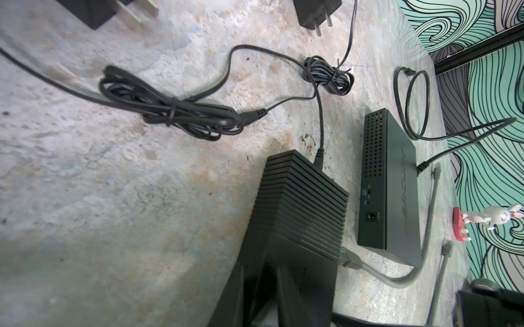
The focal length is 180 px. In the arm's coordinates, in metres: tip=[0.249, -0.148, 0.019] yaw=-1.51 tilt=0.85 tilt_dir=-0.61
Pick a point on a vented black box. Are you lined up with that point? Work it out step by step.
Vented black box: pixel (388, 219)
Going straight down, the gripper lands at: (256, 274)
Offset right in the image: about 0.159 m
Offset up in the image: about 0.015 m
Image right, in the arm's axes = (cos(yaw), sin(yaw)) = (cos(-1.51), sin(-1.51)) = (0.061, -0.998)
Image up, in the arm's axes = (-sin(yaw), cos(yaw)) = (0.998, 0.061)
Move = offset right * image right + offset up * image up = 0.159 * (0.061, -0.998) + 0.015 * (0.998, 0.061) = (0.025, -0.158) m
Target = tip + move = (0.249, -0.148) + (0.025, -0.158) = (0.274, -0.306) m
Length of the move = sqrt(0.025^2 + (-0.158)^2) = 0.160 m
Lined up (within 0.02 m)? 0.160 >= 0.02, so no
